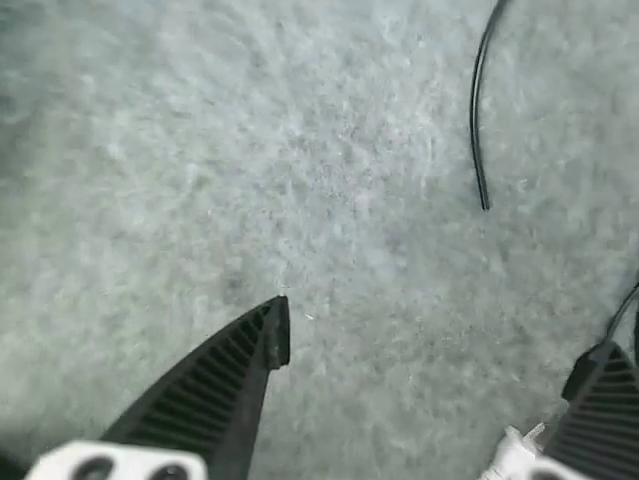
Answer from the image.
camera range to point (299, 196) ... 211 millimetres
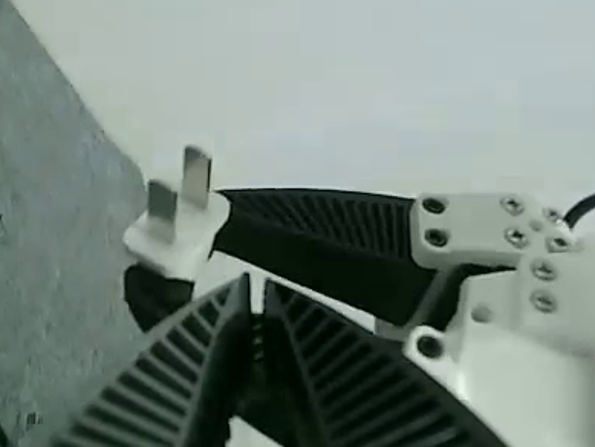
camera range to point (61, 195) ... 564 millimetres
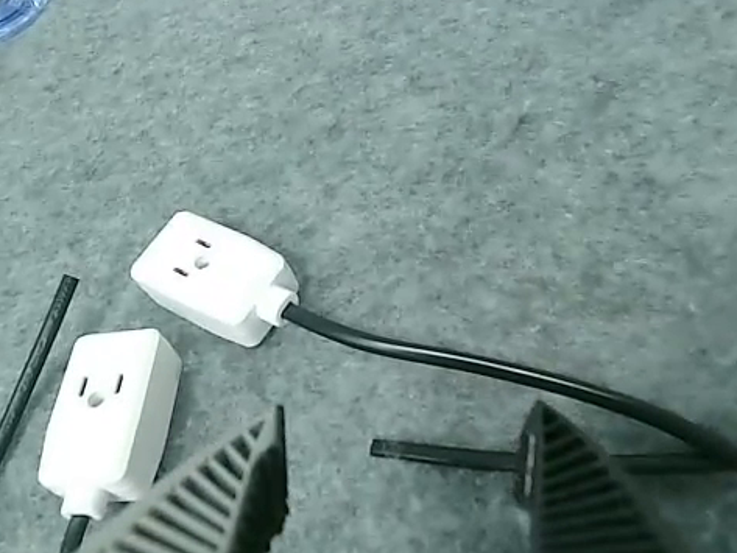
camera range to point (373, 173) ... 258 millimetres
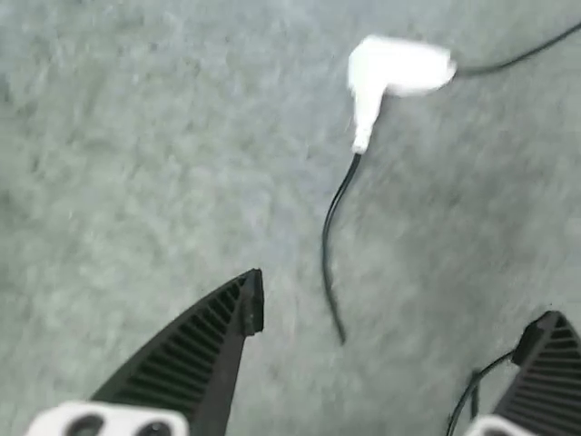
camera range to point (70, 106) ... 225 millimetres
